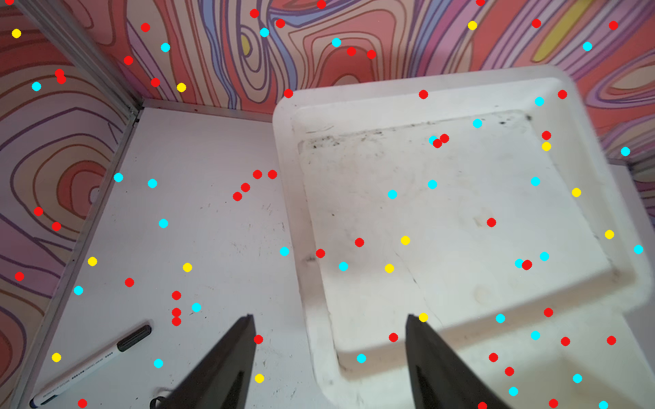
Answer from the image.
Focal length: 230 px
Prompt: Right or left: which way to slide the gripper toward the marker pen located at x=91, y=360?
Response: left

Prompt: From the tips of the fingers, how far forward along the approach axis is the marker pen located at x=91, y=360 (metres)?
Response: 0.127

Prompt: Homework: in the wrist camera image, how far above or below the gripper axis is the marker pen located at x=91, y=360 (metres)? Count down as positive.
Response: +0.240

